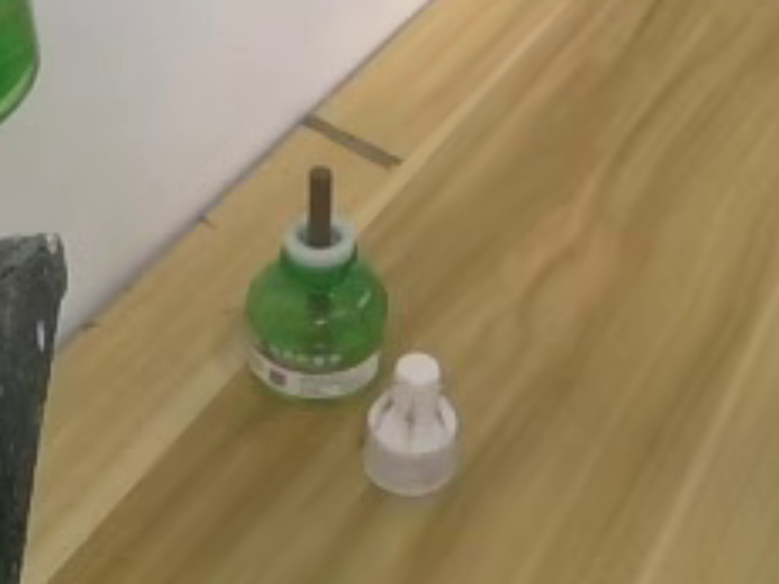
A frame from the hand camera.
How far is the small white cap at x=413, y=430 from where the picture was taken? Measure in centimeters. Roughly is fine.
Looks like 38 centimetres.

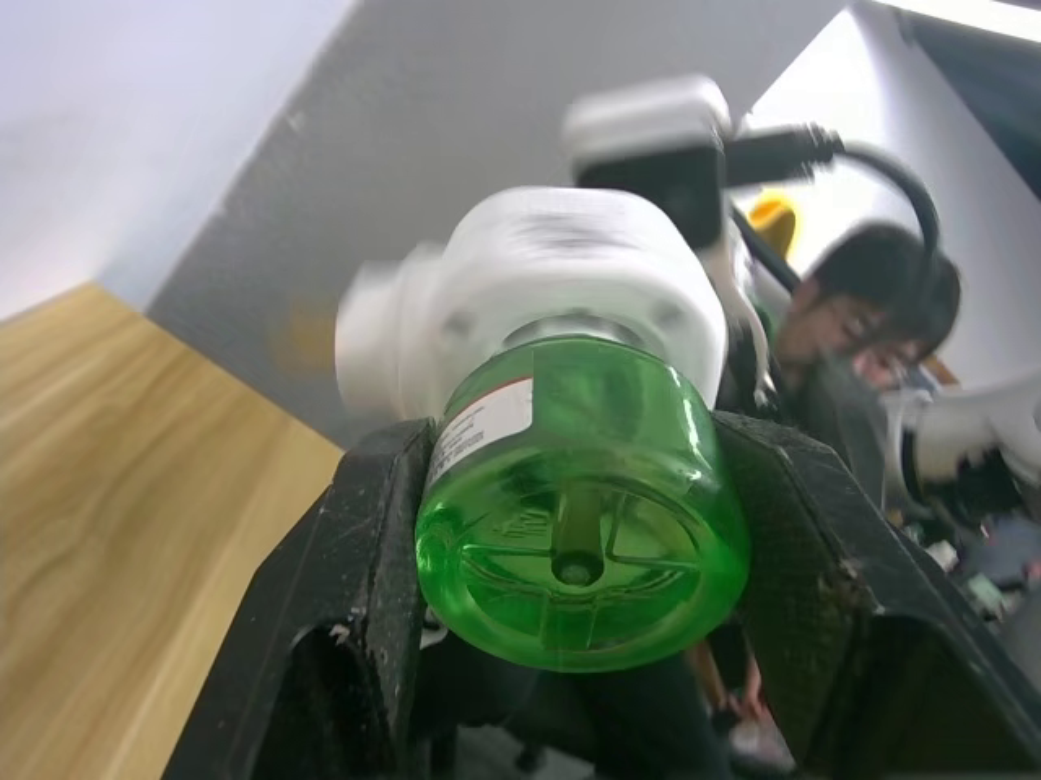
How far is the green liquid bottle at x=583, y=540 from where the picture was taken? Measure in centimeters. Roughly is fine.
Looks like 8 centimetres.

